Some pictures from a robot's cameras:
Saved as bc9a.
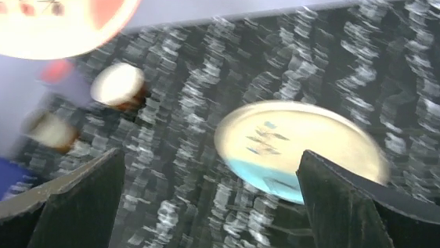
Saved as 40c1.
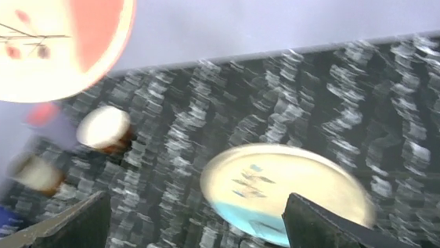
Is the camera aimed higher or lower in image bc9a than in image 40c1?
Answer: lower
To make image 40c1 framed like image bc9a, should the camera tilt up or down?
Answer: down
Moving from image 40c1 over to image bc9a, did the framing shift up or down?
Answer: down
